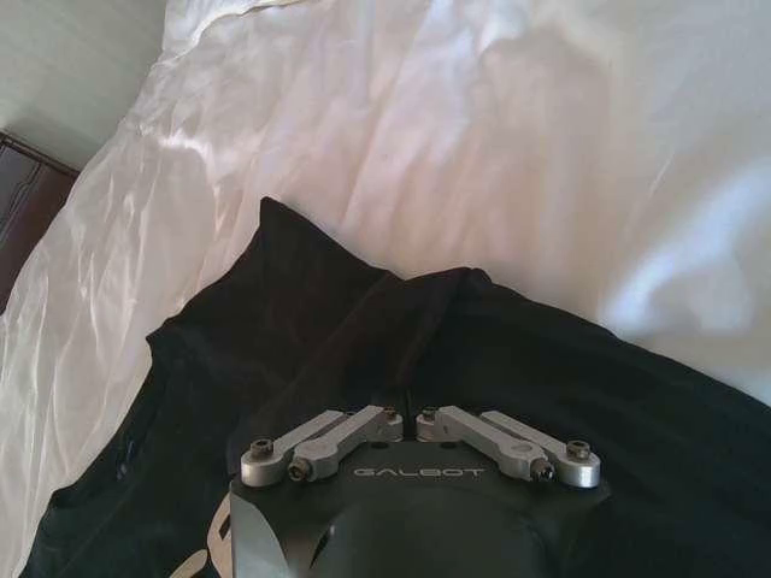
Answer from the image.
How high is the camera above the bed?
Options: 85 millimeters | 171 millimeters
171 millimeters
